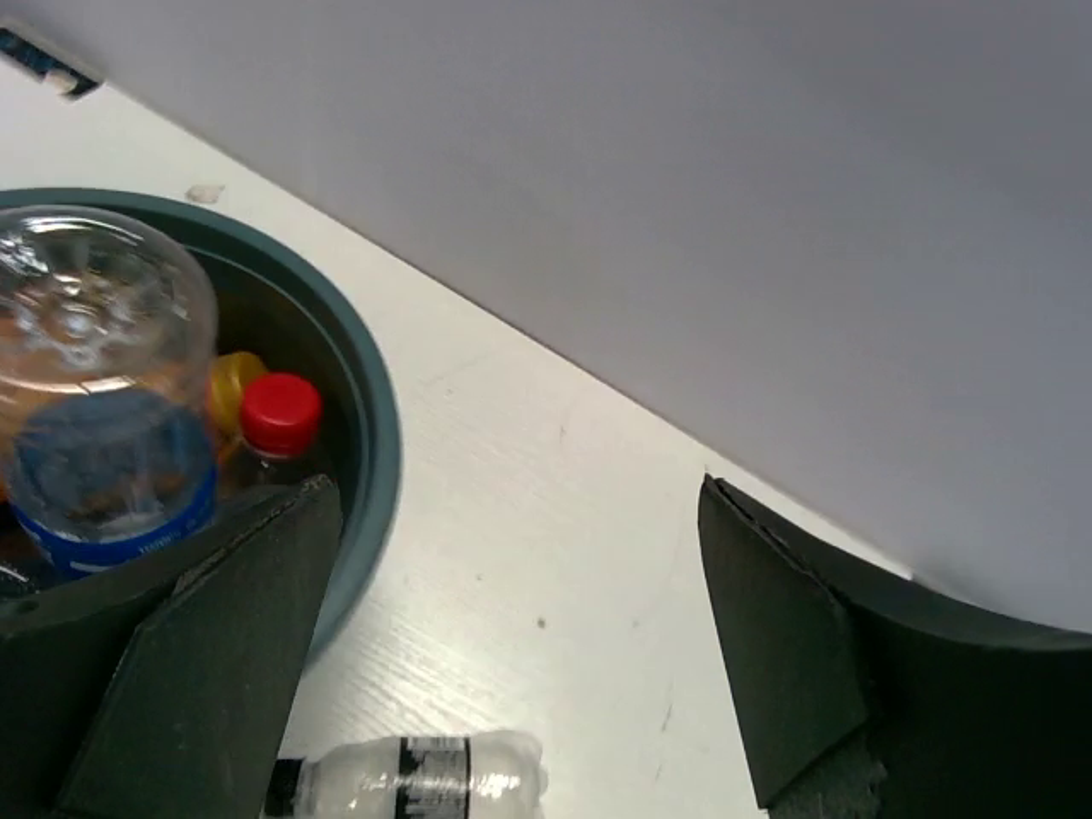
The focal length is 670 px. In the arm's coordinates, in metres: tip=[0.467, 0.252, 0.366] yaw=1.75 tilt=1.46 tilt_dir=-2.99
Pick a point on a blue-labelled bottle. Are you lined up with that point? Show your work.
Blue-labelled bottle: pixel (108, 306)
Where the gripper would land if lowered vertically: (395, 722)
Offset right in the picture ≈ -0.111 m
Offset up in the picture ≈ 0.059 m
Picture right, in the arm's axes = (cos(yaw), sin(yaw)) = (cos(1.75), sin(1.75)) = (-0.178, 0.984)
Picture up, in the arm's axes = (-sin(yaw), cos(yaw)) = (-0.984, -0.178)
Move = offset right × picture right + offset up × picture up = -0.111 × (-0.178, 0.984) + 0.059 × (-0.984, -0.178) = (-0.038, -0.120) m
Target = tip + move = (0.467, 0.252) + (-0.038, -0.120) = (0.429, 0.132) m
Length of the move = √((-0.038)² + (-0.120)²) = 0.126 m
Lined up (within 0.02 m)? 0.126 ≥ 0.02, so no
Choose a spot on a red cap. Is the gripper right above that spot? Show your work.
Red cap: pixel (282, 405)
Where the gripper would land if lowered vertically: (395, 722)
Offset right in the picture ≈ -0.074 m
Offset up in the picture ≈ 0.085 m
Picture right, in the arm's axes = (cos(yaw), sin(yaw)) = (cos(1.75), sin(1.75)) = (-0.178, 0.984)
Picture up, in the arm's axes = (-sin(yaw), cos(yaw)) = (-0.984, -0.178)
Move = offset right × picture right + offset up × picture up = -0.074 × (-0.178, 0.984) + 0.085 × (-0.984, -0.178) = (-0.070, -0.088) m
Target = tip + move = (0.467, 0.252) + (-0.070, -0.088) = (0.397, 0.164) m
Length of the move = √((-0.070)² + (-0.088)²) = 0.112 m
Lined up (within 0.02 m)? 0.112 ≥ 0.02, so no
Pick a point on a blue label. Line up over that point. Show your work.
Blue label: pixel (77, 558)
Where the gripper would land if lowered vertically: (395, 722)
Offset right in the picture ≈ -0.127 m
Offset up in the picture ≈ 0.014 m
Picture right, in the arm's axes = (cos(yaw), sin(yaw)) = (cos(1.75), sin(1.75)) = (-0.178, 0.984)
Picture up, in the arm's axes = (-sin(yaw), cos(yaw)) = (-0.984, -0.178)
Move = offset right × picture right + offset up × picture up = -0.127 × (-0.178, 0.984) + 0.014 × (-0.984, -0.178) = (0.009, -0.127) m
Target = tip + move = (0.467, 0.252) + (0.009, -0.127) = (0.476, 0.125) m
Length of the move = √(0.009² + (-0.127)²) = 0.127 m
Already lined up (within 0.02 m)? 0.127 ≥ 0.02, so no
